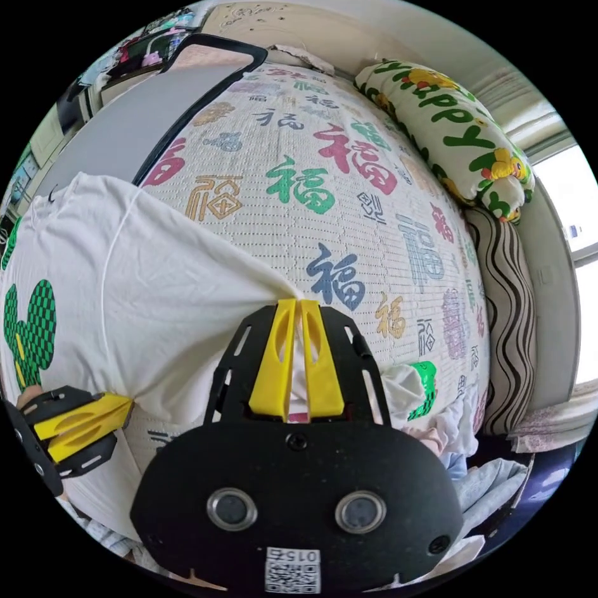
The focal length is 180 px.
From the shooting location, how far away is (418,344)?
0.894 feet

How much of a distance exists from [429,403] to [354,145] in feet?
1.84

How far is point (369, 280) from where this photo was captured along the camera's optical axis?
0.25 metres

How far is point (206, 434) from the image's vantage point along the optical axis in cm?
4.2

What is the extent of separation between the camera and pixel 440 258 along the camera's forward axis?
14.01 inches

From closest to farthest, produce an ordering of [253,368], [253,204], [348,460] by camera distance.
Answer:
[348,460] → [253,368] → [253,204]

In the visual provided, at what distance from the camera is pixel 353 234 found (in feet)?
0.85

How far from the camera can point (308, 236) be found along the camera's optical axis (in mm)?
230

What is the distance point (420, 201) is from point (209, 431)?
59.2 cm

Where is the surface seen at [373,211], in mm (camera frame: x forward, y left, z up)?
(289, -136, 159)

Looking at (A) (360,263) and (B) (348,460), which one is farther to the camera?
(A) (360,263)

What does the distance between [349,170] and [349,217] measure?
5.11 inches

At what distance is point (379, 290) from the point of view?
256mm

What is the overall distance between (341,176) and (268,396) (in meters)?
0.35

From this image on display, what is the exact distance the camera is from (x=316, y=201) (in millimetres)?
246

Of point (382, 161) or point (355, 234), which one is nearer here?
point (355, 234)

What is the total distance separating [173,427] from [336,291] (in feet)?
0.85

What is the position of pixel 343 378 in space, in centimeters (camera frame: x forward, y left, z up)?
(6.7, -1.8, -3.2)

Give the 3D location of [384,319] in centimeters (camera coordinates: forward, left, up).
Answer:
(25.1, -13.0, -3.0)

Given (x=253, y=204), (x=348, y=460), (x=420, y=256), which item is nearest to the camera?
(x=348, y=460)

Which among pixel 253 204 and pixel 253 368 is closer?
pixel 253 368

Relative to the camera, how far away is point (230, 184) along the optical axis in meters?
0.21

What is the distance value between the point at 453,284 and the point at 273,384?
0.51 meters
